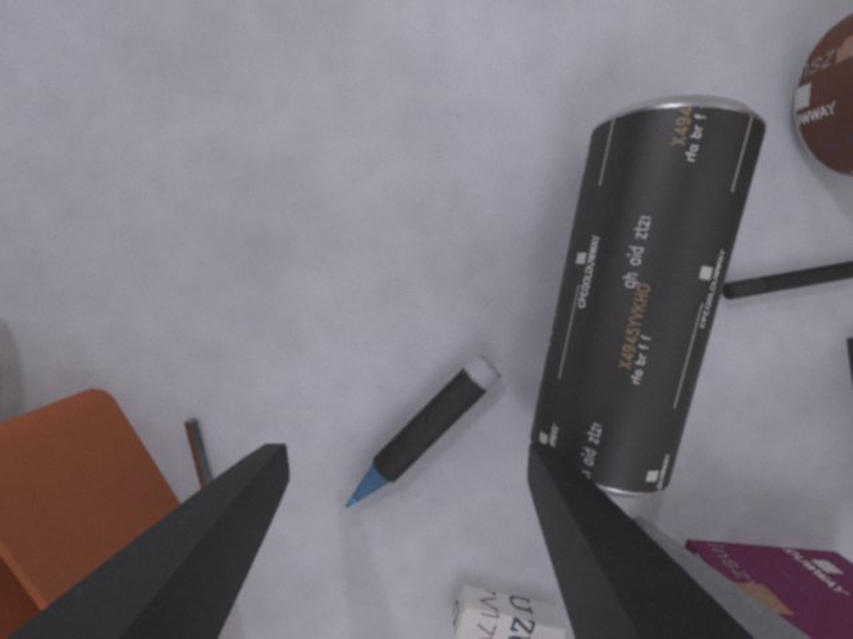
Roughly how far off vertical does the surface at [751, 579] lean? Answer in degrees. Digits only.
0
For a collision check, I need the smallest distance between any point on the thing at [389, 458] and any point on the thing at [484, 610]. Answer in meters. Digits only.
0.072
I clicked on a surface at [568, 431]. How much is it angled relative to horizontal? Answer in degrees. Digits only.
52
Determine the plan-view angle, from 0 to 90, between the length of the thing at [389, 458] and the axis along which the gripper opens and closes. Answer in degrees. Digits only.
46
